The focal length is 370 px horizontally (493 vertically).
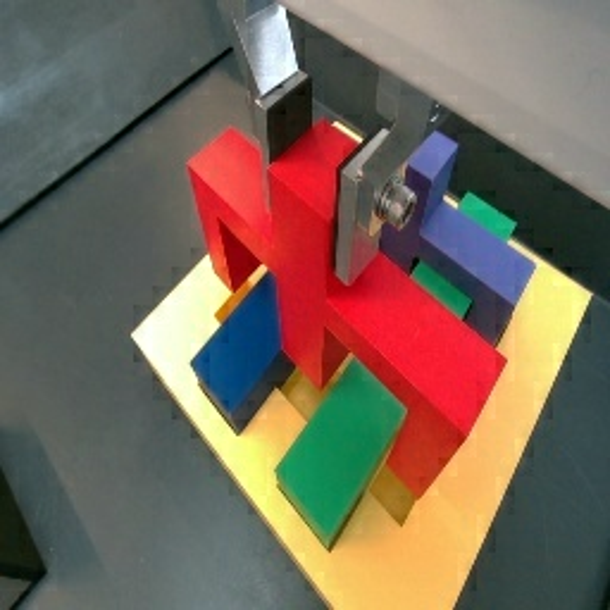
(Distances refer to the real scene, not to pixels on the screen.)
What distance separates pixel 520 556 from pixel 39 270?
442mm

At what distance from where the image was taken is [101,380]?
1.011 feet

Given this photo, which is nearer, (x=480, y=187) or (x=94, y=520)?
(x=94, y=520)

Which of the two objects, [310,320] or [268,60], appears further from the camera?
[310,320]

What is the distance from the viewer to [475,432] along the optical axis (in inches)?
8.75

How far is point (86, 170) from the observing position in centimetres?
41.7

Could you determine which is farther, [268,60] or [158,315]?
[158,315]

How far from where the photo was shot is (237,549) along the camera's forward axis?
25.1cm

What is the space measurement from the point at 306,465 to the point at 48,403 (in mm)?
235

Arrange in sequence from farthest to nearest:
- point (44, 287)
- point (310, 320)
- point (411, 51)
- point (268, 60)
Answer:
1. point (44, 287)
2. point (310, 320)
3. point (268, 60)
4. point (411, 51)

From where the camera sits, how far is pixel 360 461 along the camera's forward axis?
0.191 metres

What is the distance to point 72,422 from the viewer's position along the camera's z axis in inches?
11.56

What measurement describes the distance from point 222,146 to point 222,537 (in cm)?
19.3

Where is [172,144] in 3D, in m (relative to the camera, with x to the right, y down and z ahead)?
(-0.145, -0.139, 0.428)

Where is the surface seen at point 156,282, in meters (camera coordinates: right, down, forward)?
(-0.133, -0.015, 0.348)

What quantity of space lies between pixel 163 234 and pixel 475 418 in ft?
1.059

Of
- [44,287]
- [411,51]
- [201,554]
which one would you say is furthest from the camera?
[44,287]

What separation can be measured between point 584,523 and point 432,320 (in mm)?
201

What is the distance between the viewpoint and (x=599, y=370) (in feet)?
0.956

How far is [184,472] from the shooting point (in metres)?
0.274

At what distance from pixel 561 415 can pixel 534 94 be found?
11.19 inches

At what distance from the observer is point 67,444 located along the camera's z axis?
287 millimetres

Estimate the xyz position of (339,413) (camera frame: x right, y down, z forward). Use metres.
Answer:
(0.022, 0.045, 0.202)
